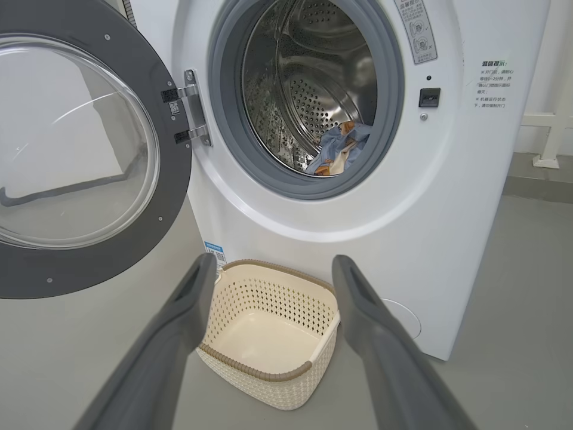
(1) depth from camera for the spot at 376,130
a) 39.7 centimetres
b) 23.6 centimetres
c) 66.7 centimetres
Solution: a) 39.7 centimetres
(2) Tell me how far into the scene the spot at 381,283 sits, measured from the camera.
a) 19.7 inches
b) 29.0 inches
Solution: a) 19.7 inches
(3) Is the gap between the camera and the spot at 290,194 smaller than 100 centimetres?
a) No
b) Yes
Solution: b) Yes
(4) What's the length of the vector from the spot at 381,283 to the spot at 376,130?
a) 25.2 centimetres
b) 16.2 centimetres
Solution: a) 25.2 centimetres
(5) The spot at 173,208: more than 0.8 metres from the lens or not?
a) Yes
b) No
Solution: b) No
